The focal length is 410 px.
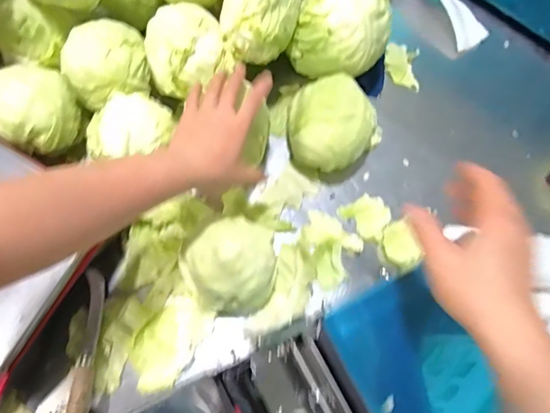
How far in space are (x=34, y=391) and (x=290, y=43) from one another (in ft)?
1.816

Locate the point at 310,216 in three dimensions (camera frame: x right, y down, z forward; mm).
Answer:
(46, 17, 574)

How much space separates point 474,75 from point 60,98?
58.1cm

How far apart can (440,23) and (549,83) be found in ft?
0.590

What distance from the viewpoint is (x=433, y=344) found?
0.454 m

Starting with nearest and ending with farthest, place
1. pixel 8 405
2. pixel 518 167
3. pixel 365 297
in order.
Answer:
pixel 365 297 → pixel 8 405 → pixel 518 167

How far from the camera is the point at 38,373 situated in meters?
0.468

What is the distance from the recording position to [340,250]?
56.0 cm

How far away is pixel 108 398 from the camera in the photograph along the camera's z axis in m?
0.472

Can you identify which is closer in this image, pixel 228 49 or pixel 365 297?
pixel 365 297

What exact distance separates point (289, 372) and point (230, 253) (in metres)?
0.144

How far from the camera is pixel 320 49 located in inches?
21.40

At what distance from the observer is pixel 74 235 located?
296mm

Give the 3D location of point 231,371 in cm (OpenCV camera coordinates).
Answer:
(-4.0, 15.0, 35.3)

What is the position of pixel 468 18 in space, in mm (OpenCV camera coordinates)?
(281, -274, 673)

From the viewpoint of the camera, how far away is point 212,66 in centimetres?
53.9

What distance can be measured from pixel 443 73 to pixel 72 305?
0.624 m

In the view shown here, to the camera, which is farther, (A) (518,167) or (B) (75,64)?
(A) (518,167)

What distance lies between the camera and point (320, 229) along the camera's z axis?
570 mm

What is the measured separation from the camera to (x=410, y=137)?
2.086 ft

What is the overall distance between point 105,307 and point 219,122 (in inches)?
11.14

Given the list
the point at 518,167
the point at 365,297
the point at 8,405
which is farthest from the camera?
the point at 518,167

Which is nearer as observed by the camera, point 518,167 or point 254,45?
point 254,45
